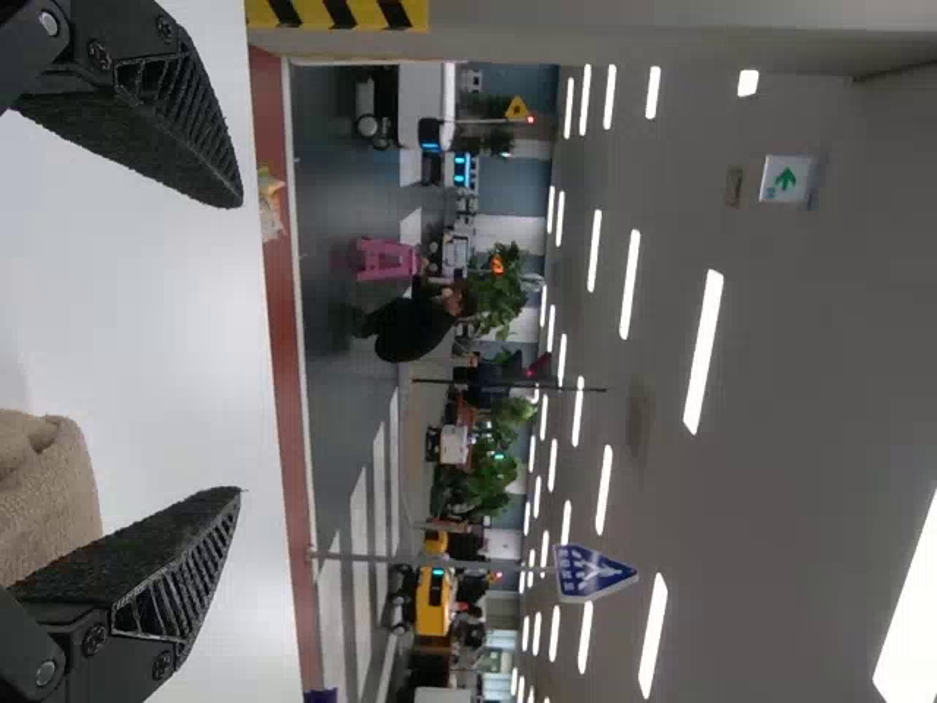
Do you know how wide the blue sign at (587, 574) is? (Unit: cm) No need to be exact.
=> The blue sign at (587, 574): about 49 cm.
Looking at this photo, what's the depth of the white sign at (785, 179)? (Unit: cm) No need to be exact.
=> The white sign at (785, 179) sits about 290 cm away.
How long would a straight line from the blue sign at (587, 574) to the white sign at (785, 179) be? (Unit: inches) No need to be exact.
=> Roughly 97 in.
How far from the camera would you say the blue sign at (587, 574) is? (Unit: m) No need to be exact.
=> Its depth is about 3.47 m.
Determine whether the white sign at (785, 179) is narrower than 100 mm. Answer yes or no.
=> No
